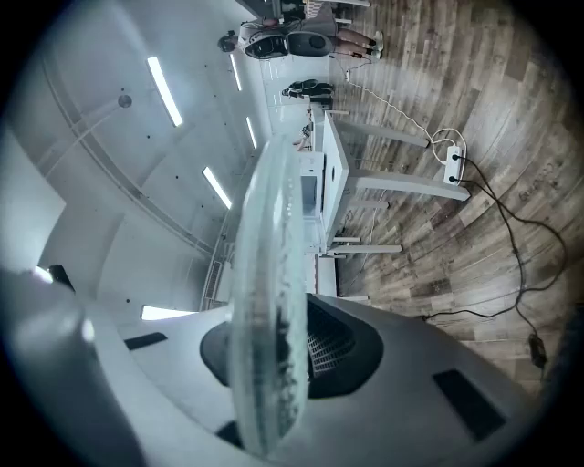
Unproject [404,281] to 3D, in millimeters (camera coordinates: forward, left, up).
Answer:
(910, -914, -425)

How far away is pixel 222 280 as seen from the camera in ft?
9.86

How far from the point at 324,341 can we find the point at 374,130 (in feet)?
3.24

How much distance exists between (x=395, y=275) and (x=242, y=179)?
4998mm

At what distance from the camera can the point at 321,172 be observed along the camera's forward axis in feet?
2.47

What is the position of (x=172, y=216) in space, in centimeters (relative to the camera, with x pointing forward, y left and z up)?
(238.0, 257.6, 28.3)

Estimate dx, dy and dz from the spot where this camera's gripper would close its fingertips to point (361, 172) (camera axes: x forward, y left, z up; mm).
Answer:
(322, -244, 251)

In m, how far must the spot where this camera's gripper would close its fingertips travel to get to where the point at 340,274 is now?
3.24

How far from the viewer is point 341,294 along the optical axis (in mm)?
2689

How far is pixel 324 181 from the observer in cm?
79.5

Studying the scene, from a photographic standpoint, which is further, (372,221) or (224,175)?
(224,175)

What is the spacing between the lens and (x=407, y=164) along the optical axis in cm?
86.0

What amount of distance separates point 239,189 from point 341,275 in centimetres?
405.0

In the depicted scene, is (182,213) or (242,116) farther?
(242,116)

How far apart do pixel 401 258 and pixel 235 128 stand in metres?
6.09

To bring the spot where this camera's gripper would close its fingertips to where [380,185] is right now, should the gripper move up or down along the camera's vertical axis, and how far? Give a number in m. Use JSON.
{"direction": "up", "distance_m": 0.214}

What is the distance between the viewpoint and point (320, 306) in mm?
83

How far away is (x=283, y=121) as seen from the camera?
425.6cm

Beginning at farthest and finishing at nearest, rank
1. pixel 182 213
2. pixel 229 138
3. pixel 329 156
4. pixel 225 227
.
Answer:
pixel 229 138
pixel 225 227
pixel 182 213
pixel 329 156

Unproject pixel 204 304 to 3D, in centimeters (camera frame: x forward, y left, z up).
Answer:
(257.6, 200.7, -168.8)

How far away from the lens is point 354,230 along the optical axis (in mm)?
2231

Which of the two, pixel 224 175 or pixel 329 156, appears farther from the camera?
pixel 224 175

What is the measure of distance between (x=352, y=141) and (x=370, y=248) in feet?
6.30

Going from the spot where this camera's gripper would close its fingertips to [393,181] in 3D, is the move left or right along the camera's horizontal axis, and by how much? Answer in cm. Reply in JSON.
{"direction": "right", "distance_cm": 36.8}

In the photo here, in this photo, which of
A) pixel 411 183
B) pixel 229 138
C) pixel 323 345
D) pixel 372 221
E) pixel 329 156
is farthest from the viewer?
pixel 229 138

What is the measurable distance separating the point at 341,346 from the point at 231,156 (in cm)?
546.4

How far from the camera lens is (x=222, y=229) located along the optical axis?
10.570ft
